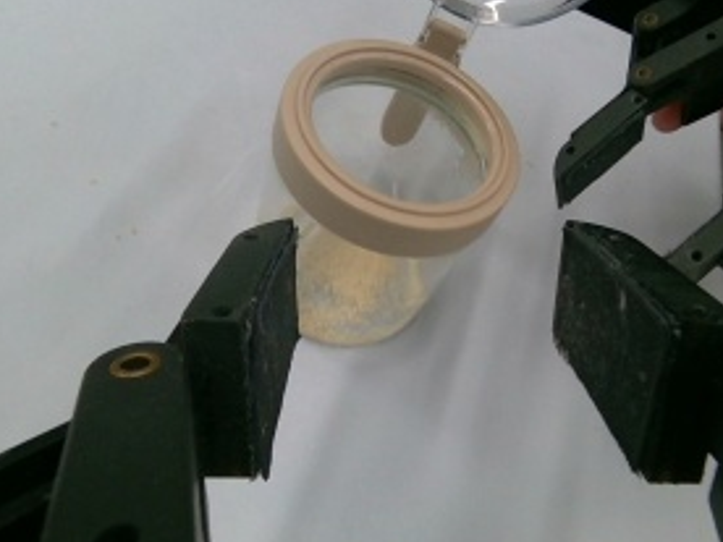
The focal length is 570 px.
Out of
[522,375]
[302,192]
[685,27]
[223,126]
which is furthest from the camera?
[223,126]

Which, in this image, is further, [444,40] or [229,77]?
[229,77]

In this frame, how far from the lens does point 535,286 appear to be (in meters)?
0.281

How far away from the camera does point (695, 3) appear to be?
18.8 centimetres

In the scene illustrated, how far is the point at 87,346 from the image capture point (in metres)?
0.211

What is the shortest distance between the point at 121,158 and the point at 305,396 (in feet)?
0.440

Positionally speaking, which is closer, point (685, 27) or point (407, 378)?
point (685, 27)

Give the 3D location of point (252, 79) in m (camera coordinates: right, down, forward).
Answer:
(-0.057, -0.101, 0.299)

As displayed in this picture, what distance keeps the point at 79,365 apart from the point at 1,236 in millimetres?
63

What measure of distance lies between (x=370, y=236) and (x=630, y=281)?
0.095m

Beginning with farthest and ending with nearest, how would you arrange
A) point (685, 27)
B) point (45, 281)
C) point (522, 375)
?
point (522, 375) → point (45, 281) → point (685, 27)

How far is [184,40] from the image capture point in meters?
0.299

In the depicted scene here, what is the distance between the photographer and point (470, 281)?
27.1 centimetres

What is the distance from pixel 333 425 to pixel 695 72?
18.1cm

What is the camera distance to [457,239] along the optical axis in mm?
172

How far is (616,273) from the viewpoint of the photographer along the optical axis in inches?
3.25

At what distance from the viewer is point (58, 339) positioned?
0.686ft

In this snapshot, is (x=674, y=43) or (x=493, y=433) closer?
(x=674, y=43)

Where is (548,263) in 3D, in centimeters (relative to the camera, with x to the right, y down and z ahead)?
(9.6, -0.4, 29.0)

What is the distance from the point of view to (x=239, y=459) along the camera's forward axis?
76 mm

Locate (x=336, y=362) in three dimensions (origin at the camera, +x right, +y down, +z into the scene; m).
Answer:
(-0.010, 0.037, 0.234)

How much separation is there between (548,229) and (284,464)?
0.602 ft

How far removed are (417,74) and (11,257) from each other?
0.168m
